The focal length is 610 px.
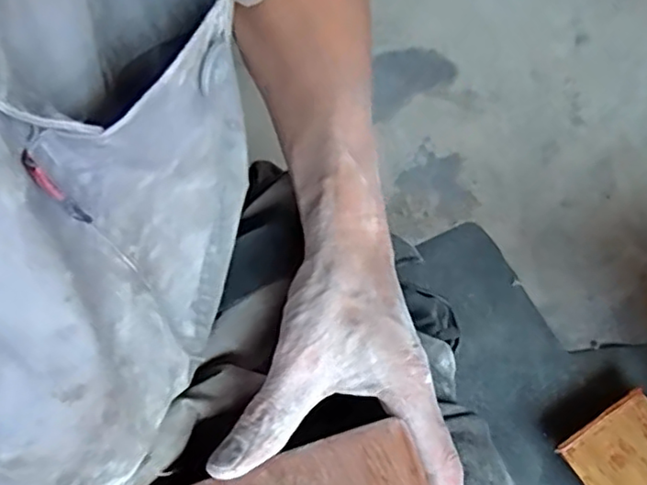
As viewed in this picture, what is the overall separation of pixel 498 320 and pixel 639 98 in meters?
0.407

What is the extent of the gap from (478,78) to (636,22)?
0.273 m

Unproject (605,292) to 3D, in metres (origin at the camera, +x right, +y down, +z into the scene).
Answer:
(0.333, 0.056, 0.674)

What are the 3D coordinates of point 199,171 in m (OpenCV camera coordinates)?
(-0.039, -0.023, 0.232)

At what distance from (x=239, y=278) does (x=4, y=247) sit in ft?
0.581

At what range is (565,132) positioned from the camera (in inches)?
31.85

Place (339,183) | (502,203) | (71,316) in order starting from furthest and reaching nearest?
(502,203)
(339,183)
(71,316)

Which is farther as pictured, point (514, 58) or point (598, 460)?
point (514, 58)

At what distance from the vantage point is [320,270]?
300 mm

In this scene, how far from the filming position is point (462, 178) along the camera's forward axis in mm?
797

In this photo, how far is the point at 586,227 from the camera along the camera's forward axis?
0.725 m

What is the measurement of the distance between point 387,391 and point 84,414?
13.2cm

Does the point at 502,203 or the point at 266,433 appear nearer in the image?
the point at 266,433

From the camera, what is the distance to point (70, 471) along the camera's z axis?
0.195 meters

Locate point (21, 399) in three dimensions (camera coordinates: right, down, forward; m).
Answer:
(-0.077, 0.043, 0.180)

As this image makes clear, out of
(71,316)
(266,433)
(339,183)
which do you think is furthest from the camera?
(339,183)

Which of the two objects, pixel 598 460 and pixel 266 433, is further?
pixel 598 460

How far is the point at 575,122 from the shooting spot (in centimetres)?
81.6

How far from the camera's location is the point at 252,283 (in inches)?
13.39

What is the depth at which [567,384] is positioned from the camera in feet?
2.052

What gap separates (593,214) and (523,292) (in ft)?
0.482

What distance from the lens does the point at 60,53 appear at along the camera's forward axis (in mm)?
196

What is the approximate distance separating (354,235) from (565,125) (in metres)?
0.618
